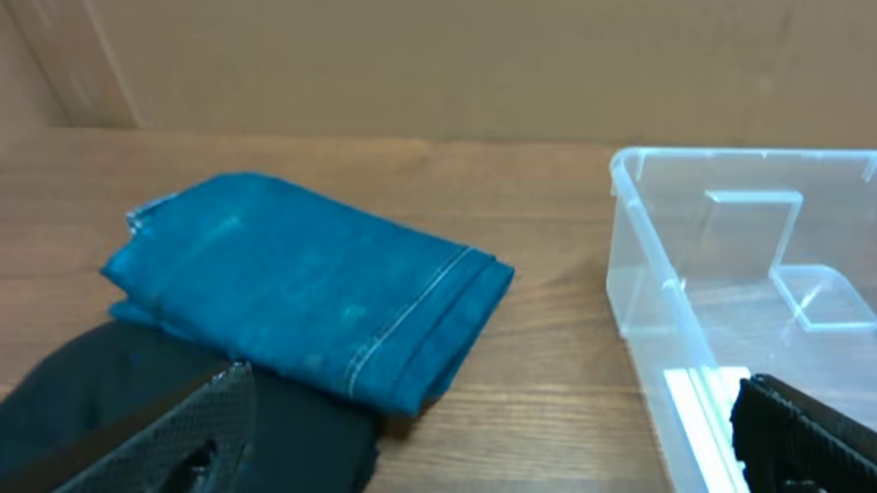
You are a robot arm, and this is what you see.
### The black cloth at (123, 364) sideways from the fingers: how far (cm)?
With respect to the gripper tips, the lateral displacement of the black cloth at (123, 364) is 25.8 cm left.

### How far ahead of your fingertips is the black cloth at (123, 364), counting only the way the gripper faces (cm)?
The axial distance from the jaws to the black cloth at (123, 364) is 19.5 cm.

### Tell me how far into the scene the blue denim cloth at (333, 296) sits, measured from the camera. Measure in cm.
Seen from the camera, the blue denim cloth at (333, 296) lies at a depth of 39.5 cm.

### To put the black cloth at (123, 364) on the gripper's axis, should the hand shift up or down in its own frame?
To aim directly at the black cloth at (123, 364), the end effector must shift, in its own frame, down.

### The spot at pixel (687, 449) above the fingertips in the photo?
No.

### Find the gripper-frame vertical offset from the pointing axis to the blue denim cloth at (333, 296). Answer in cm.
The up/down offset of the blue denim cloth at (333, 296) from the tool axis, in the gripper's frame, is 16.1 cm down.

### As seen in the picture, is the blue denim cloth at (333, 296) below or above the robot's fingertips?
The blue denim cloth at (333, 296) appears above the robot's fingertips in the picture.

